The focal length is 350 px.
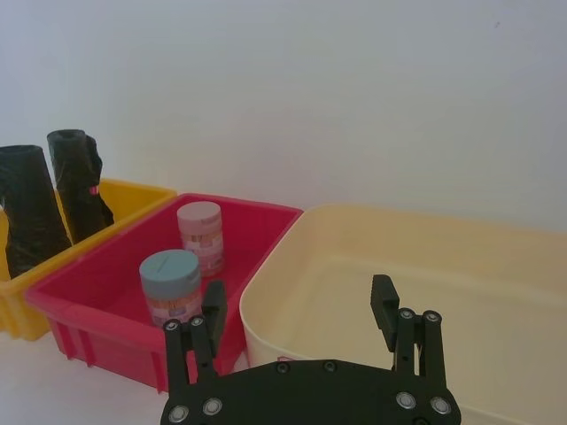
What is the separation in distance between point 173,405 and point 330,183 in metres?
0.426

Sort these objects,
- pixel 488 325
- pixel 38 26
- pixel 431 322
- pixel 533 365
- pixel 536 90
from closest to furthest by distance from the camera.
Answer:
pixel 431 322, pixel 533 365, pixel 488 325, pixel 536 90, pixel 38 26

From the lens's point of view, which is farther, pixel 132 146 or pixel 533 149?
pixel 132 146

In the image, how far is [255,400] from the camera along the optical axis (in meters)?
0.103

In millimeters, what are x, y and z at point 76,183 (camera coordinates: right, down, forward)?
(-249, -34, 413)

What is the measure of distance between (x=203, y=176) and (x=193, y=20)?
8.96 inches

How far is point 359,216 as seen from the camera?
0.431 m

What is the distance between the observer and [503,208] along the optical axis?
1.437ft

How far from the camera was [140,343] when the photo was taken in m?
0.238

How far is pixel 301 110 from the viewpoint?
476 mm

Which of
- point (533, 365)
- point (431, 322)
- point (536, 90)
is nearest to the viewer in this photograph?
point (431, 322)

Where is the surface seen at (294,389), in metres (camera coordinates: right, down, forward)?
(0.003, 0.054, 0.107)

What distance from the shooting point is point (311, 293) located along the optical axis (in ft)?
1.291

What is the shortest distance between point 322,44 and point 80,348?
415 mm

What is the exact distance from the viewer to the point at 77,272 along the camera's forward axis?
323mm

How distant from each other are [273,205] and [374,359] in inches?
8.41

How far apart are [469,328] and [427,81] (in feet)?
0.919

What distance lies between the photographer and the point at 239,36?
46.1 centimetres

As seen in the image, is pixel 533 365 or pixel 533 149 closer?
pixel 533 365

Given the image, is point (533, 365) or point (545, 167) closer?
point (533, 365)

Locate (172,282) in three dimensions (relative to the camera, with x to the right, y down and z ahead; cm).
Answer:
(-9.0, 5.7, 27.9)

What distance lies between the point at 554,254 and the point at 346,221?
22.4cm

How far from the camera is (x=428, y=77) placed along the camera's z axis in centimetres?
40.9
